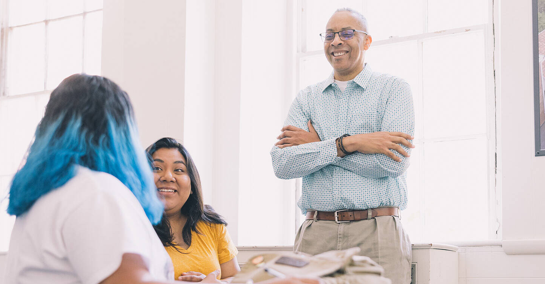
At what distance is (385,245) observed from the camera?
235 cm

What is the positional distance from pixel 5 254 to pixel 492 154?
324cm

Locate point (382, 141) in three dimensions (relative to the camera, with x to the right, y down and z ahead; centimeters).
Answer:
(44, 0, 236)

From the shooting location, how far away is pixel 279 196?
387cm

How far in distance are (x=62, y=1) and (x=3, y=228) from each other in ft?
6.35

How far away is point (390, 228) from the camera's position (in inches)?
93.6

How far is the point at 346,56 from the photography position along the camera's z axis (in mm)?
2651

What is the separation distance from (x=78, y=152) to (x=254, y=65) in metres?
2.69

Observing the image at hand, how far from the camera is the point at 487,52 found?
10.7 feet

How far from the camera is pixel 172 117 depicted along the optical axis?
363cm

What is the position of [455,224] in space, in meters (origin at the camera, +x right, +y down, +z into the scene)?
(1.01, 0.45, 3.25)

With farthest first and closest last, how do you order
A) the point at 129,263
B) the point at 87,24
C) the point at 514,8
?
the point at 87,24 → the point at 514,8 → the point at 129,263

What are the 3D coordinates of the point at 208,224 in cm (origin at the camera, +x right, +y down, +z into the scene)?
(-27, 34, 243)

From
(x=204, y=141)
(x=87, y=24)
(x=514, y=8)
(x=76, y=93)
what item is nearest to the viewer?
(x=76, y=93)

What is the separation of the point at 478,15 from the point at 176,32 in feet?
5.95

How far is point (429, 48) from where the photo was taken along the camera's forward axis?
348 cm

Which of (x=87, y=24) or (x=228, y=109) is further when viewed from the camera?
(x=87, y=24)

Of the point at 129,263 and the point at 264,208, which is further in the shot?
the point at 264,208

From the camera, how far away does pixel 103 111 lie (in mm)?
1226

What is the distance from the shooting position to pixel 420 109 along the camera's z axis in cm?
345

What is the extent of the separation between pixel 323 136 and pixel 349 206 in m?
0.36

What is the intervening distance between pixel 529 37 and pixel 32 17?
3975 mm
